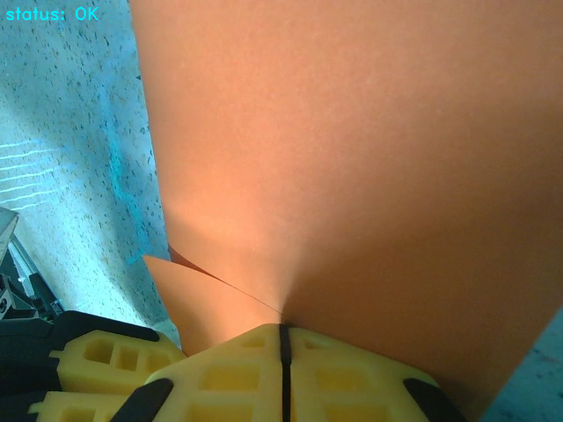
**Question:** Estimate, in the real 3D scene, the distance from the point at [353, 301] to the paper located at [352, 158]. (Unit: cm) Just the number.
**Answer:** 3.0

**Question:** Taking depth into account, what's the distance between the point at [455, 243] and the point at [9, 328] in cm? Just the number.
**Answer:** 14.6

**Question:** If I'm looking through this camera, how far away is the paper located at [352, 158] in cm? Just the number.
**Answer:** 6.1

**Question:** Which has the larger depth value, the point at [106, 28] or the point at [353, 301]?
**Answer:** point at [106, 28]

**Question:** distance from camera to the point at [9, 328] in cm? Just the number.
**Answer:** 12.1

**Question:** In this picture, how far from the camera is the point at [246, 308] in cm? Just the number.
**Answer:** 10.1

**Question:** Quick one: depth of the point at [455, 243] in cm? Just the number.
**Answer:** 5.3

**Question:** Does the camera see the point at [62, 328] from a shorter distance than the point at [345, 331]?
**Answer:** no

